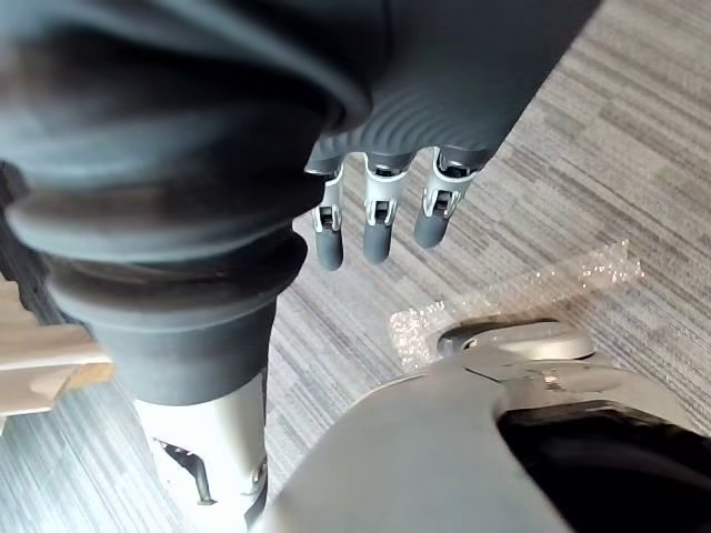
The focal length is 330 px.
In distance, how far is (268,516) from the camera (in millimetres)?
86

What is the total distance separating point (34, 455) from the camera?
114.4 centimetres

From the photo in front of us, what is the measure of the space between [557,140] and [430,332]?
0.357 metres

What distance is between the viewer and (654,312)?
1.525 ft

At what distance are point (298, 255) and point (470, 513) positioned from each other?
7.5 centimetres

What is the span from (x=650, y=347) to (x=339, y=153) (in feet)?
1.924

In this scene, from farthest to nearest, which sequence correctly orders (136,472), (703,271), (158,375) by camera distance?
(136,472)
(703,271)
(158,375)

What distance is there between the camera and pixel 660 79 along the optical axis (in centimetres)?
46.9

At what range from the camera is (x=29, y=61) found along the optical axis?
3.6 cm

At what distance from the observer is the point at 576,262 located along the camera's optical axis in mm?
501

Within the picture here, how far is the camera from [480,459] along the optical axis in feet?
0.318

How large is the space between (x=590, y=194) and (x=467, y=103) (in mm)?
548

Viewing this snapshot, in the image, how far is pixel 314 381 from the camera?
2.091 feet

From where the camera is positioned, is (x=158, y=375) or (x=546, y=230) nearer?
(x=158, y=375)

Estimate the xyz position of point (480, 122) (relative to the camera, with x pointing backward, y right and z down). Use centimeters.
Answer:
(-8.0, 3.2, -3.8)

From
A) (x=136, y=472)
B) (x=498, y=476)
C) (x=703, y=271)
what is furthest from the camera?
(x=136, y=472)

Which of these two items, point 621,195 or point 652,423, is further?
point 621,195

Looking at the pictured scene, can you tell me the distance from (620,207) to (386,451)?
565mm

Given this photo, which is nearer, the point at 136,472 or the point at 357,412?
the point at 357,412

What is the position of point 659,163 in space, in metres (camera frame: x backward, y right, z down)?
(-0.468, 0.442, -0.165)

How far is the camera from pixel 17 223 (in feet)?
0.173

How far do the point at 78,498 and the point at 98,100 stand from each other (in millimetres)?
1483

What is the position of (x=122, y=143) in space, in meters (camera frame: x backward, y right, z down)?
(-0.040, -0.027, -0.016)
